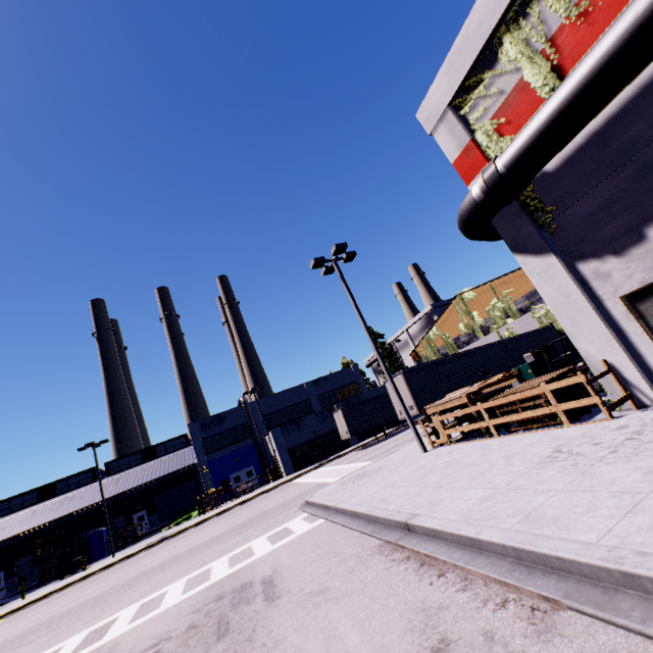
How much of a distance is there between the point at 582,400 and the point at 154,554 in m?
25.0

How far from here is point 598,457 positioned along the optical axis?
5.82m

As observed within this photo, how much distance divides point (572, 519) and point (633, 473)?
4.55 feet

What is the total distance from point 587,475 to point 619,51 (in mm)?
7538

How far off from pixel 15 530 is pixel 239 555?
4001 centimetres

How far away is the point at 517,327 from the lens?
2916 cm

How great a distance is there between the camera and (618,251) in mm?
7672

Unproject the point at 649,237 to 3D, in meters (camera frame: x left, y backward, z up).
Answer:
(-7.06, -7.14, 1.95)

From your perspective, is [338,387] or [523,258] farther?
[338,387]

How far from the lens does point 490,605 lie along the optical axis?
3809 mm

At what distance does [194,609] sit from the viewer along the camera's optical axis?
789cm

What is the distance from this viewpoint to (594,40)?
7.12m

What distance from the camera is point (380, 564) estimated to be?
602 cm

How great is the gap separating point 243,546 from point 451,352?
102 feet

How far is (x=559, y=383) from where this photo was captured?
327 inches

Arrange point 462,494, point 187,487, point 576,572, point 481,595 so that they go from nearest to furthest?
point 576,572
point 481,595
point 462,494
point 187,487

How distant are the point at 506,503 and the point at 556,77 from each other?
955 cm

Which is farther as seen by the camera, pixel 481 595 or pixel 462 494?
pixel 462 494

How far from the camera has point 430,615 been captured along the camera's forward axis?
13.4ft

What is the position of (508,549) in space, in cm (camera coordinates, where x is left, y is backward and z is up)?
(-244, -437, -298)

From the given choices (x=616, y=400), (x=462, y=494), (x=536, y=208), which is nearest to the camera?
(x=462, y=494)

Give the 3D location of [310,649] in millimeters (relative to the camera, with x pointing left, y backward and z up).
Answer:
(215, -4445, -4397)
